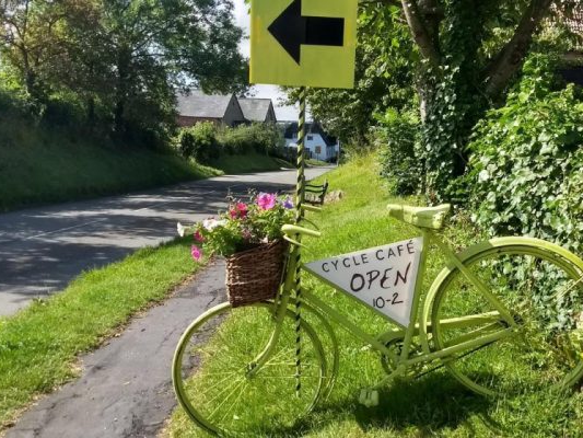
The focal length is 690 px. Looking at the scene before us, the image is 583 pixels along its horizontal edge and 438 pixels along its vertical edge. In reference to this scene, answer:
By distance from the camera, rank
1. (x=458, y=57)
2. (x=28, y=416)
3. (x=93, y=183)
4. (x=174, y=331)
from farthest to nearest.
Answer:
(x=93, y=183) → (x=458, y=57) → (x=174, y=331) → (x=28, y=416)

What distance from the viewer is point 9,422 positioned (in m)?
4.42

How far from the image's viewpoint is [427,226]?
3.53 metres

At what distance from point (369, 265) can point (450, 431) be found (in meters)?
0.93

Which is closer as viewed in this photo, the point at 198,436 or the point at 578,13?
the point at 198,436

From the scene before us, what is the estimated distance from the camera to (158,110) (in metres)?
32.0

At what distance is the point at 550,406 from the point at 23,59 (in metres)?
27.9

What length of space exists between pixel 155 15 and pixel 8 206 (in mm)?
16678

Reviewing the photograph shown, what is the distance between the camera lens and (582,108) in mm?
4489

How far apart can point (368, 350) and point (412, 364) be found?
0.65m

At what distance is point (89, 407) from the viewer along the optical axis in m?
4.59

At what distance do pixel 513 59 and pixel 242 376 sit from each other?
6263 mm

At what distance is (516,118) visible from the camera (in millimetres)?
5201

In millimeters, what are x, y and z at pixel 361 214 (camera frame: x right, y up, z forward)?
(1304, 91, 12729)

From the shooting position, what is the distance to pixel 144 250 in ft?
36.9

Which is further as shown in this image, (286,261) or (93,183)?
(93,183)

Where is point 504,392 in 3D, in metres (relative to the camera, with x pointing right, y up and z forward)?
(1.13, -0.92, 3.57)

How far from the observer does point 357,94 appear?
89.8 ft

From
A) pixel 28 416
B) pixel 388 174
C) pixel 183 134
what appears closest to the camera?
pixel 28 416

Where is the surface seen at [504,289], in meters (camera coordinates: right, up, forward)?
(1.35, -0.45, 4.28)

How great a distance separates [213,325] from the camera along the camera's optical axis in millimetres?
4960

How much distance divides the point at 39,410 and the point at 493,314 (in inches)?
117

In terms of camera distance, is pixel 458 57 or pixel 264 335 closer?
pixel 264 335
